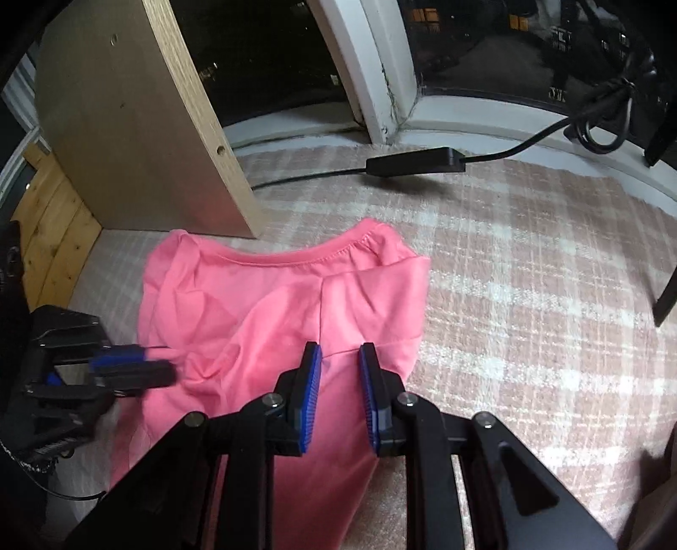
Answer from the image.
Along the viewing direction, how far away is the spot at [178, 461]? From the lens, the spot at [178, 461] is about 47 millimeters away.
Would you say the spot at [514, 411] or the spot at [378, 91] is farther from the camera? Between the spot at [514, 411] and the spot at [378, 91], the more distant from the lens is the spot at [378, 91].
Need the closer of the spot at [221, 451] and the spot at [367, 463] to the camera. The spot at [221, 451] and the spot at [367, 463] differ in depth, and the closer of them is the spot at [221, 451].
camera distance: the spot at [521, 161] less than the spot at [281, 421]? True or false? false
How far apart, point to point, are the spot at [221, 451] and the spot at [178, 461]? The segment joining the spot at [221, 451] and the spot at [178, 461] has a length of 16 millimeters.
